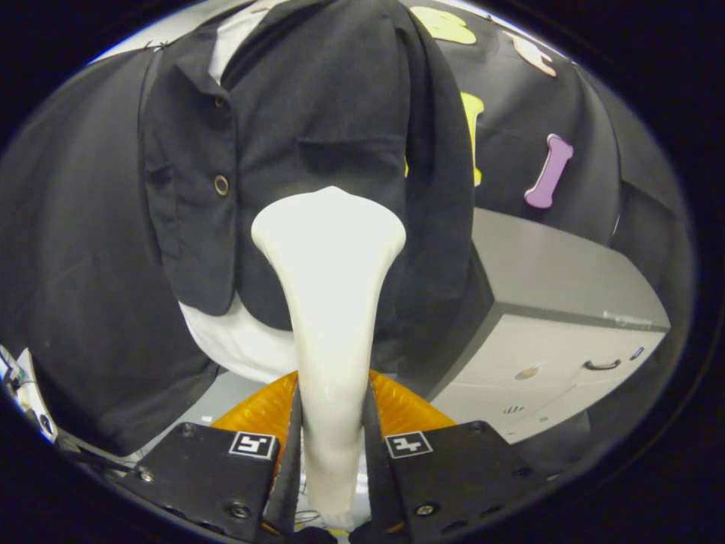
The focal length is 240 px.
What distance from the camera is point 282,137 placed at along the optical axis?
191 mm

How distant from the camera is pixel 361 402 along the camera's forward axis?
10.6 centimetres

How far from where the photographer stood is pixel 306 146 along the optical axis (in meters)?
0.199

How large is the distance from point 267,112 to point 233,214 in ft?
0.445

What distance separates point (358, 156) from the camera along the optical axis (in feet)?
0.668

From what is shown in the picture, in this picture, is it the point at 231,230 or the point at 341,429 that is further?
the point at 231,230

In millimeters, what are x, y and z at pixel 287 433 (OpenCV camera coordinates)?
(-27, 72, 71)

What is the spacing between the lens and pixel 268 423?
7.5cm

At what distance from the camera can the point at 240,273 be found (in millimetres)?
272

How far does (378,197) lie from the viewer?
221 millimetres

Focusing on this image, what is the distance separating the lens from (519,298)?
20.3 cm

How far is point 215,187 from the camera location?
221 mm

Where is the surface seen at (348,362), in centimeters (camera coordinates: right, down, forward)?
(-0.6, 5.2, 11.4)

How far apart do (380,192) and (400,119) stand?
9.5 centimetres

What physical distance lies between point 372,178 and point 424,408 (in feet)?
0.695

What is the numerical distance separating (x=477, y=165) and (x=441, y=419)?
0.690 metres

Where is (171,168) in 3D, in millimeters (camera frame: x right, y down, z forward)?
(-236, -155, 207)

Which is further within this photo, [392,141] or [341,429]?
[392,141]

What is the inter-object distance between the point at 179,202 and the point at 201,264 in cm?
10.3

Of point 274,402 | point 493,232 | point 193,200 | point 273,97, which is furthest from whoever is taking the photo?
point 493,232

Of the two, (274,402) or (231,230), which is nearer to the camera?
(274,402)

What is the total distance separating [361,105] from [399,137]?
0.175 feet

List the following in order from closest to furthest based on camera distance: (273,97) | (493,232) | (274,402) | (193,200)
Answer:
(274,402), (273,97), (193,200), (493,232)
